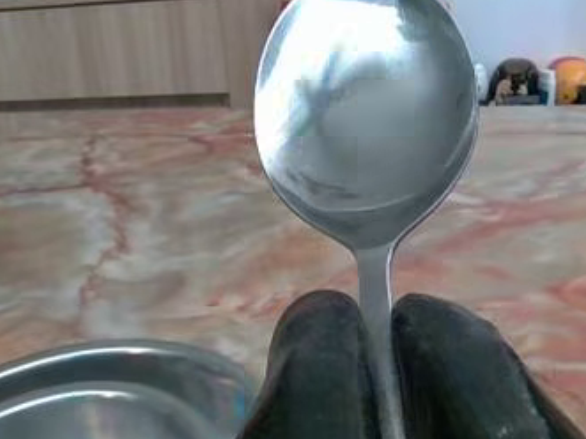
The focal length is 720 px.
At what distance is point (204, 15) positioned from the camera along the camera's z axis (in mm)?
1110

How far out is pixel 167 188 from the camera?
28.07 inches

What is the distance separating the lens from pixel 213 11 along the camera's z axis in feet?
3.63

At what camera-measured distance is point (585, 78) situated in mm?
1473

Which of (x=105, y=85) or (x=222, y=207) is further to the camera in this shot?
(x=105, y=85)

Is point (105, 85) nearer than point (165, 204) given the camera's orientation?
No

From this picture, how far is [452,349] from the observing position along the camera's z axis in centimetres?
7.9

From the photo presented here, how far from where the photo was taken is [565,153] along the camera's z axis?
29.19 inches

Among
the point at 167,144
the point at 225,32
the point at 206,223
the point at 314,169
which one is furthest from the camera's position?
the point at 225,32

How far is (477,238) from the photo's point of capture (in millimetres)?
544

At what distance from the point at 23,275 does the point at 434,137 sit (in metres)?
0.47

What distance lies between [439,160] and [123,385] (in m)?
0.23

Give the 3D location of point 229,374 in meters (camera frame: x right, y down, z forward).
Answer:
(-0.027, 0.067, 0.306)

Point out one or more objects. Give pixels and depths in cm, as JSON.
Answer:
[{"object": "metal spoon", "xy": [367, 100], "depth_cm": 12.8}]

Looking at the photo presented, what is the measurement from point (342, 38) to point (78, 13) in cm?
111.5

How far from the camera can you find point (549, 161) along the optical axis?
2.334ft

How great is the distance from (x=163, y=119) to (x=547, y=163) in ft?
1.67

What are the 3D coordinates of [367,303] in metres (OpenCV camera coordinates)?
(0.011, 0.013, 0.109)
